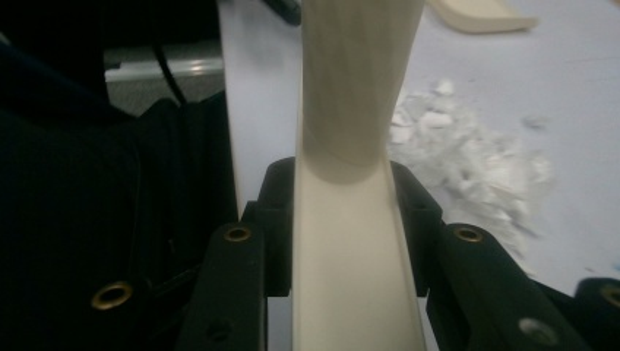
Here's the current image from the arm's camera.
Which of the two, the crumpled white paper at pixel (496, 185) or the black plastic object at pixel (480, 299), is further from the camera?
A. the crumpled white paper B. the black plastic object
A.
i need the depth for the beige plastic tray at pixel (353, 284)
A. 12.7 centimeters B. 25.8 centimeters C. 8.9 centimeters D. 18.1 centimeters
C.
